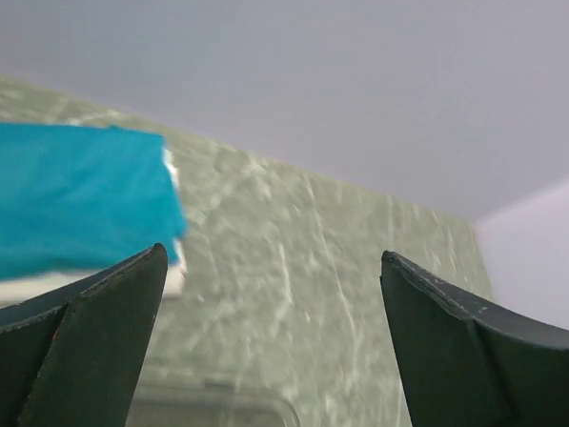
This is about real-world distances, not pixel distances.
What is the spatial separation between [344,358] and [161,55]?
51.9 centimetres

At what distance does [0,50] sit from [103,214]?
0.25 m

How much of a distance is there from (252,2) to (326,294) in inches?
17.50

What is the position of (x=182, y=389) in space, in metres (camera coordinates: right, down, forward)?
(-0.122, 0.210, 0.443)

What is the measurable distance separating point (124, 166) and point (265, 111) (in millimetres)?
233

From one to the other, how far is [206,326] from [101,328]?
1.359 feet

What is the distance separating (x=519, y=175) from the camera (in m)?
0.84

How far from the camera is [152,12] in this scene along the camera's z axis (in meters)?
0.44

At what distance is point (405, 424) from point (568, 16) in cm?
64.1

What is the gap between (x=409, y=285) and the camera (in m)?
0.12

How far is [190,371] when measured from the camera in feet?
1.50

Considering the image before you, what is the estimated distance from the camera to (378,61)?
526mm

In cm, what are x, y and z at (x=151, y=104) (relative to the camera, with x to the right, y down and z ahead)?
(-20.1, -16.4, 56.0)

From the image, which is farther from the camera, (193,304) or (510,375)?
(193,304)

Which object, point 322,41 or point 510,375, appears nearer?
point 510,375

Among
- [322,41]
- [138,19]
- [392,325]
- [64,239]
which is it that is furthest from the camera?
[322,41]

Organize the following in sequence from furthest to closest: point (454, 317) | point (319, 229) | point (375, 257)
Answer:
1. point (375, 257)
2. point (319, 229)
3. point (454, 317)

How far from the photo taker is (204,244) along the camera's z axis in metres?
0.54

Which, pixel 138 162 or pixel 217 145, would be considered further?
pixel 217 145

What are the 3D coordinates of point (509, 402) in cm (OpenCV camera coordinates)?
(3.9, 3.3, 6.4)

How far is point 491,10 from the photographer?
46.9cm

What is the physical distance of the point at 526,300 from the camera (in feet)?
2.94

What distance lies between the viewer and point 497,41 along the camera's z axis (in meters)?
0.51
